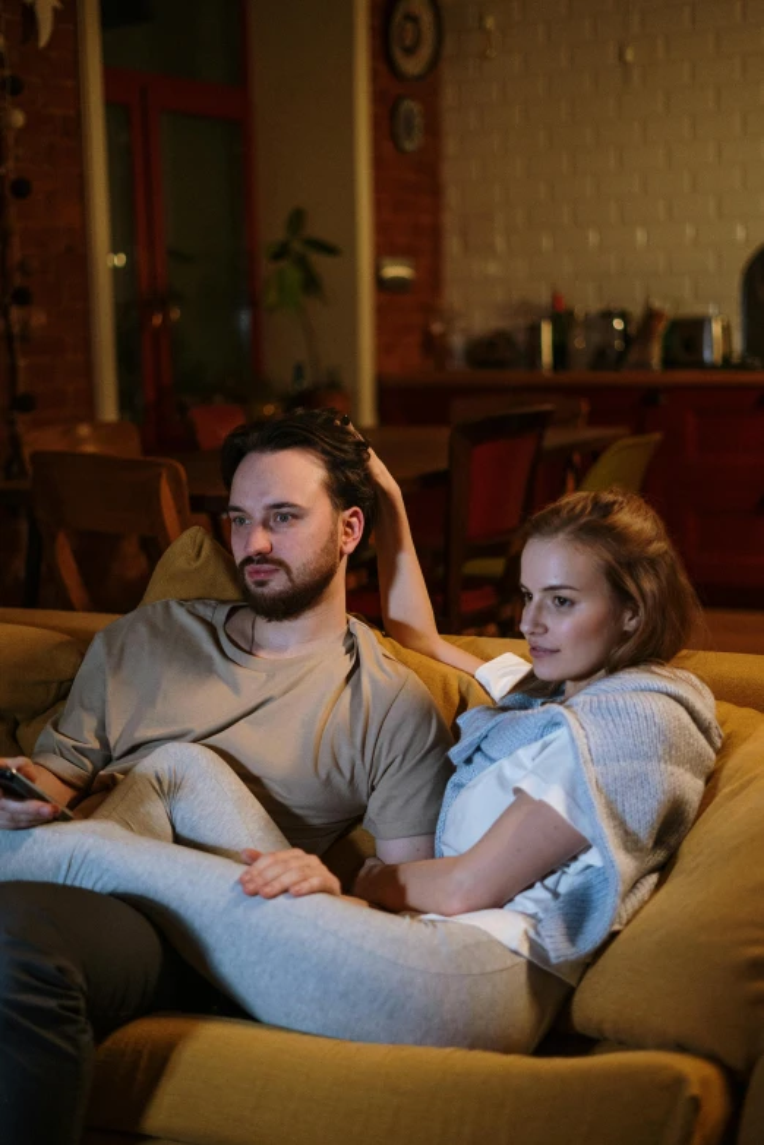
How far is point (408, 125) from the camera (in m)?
6.438
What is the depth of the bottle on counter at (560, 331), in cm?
635.9
